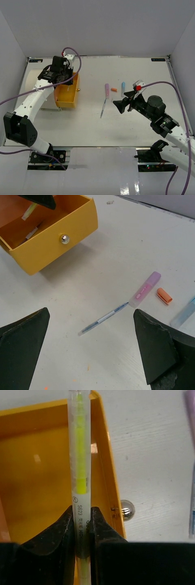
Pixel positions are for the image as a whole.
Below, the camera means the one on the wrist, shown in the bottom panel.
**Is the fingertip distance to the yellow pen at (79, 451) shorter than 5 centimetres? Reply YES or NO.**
NO.

